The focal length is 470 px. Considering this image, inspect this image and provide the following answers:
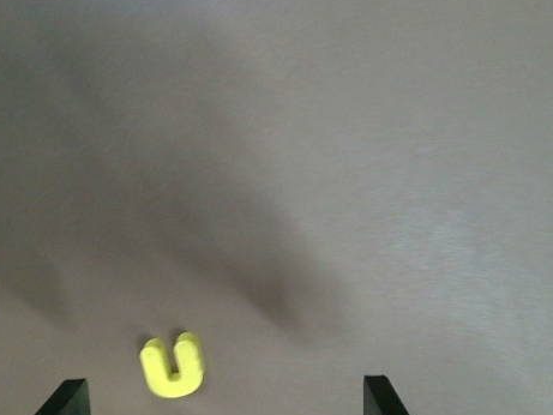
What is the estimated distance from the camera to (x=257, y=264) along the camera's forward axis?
0.632 ft

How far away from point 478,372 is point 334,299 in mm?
71

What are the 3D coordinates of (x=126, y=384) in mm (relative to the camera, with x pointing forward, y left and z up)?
(198, 65, -77)

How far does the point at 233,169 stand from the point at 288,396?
101mm

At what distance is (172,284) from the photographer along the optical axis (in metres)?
0.193

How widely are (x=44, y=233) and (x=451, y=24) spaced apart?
184 millimetres

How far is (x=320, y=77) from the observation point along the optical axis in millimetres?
184

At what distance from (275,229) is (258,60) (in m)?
0.068

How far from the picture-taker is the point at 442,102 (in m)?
0.186

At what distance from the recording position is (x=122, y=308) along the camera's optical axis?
0.636ft

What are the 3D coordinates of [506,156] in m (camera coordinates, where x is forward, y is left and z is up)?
(0.190, -0.092, 0.020)

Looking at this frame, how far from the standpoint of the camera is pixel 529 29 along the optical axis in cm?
18.4

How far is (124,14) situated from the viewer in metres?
0.180

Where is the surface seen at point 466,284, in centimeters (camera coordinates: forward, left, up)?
(19.6, -7.9, -3.2)

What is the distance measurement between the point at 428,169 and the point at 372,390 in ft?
0.306

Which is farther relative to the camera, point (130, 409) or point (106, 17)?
point (130, 409)

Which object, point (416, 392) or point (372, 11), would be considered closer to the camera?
point (372, 11)

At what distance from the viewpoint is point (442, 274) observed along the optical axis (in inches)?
7.68

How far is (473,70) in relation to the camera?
7.29 inches

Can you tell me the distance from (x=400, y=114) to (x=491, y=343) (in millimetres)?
105
